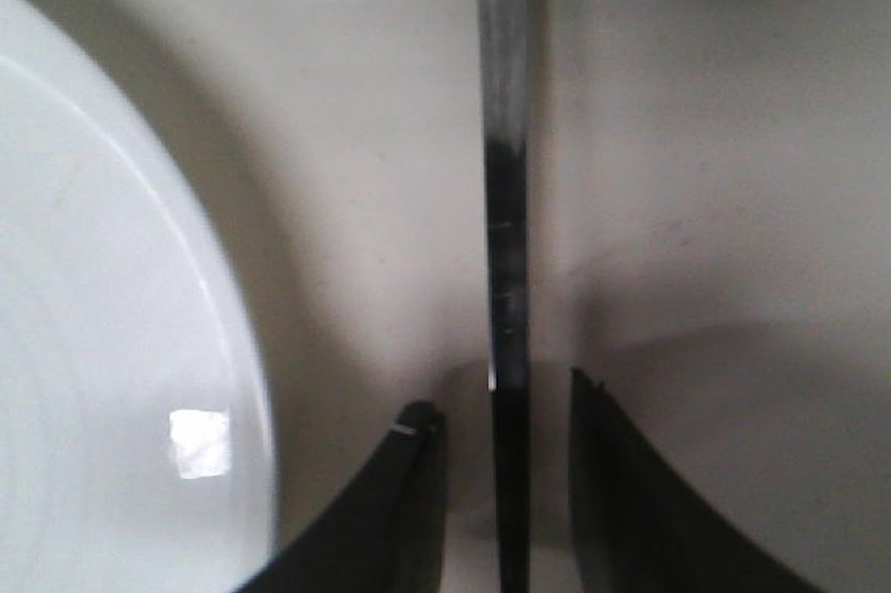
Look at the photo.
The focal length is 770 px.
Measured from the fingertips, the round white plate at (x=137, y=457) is 2.6 inches away.
